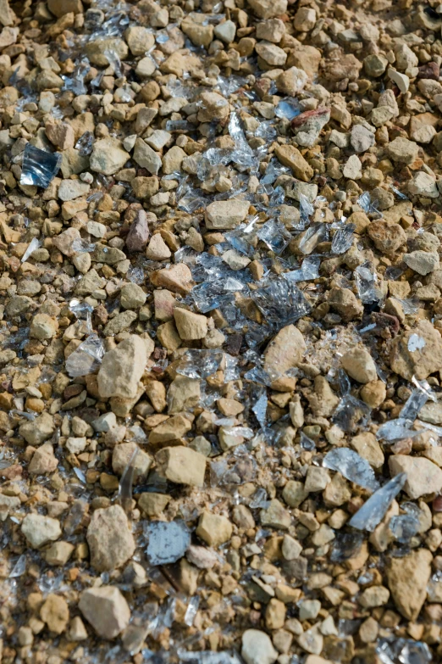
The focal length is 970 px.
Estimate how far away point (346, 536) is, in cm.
60.6
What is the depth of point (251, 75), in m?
0.812
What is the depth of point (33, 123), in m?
0.789
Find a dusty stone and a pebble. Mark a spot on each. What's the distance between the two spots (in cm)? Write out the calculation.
Dusty stone: pixel (409, 582), depth: about 58.4 cm
Pebble: pixel (105, 610), depth: about 57.4 cm
Offset in the image plane: about 18.2 cm
Depth offset = 58.4 - 57.4 = 1.0 cm
Distance = sqrt(offset in the image plane^2 + depth offset^2) = sqrt(18.2^2 + 1.0^2) = 18.2 cm
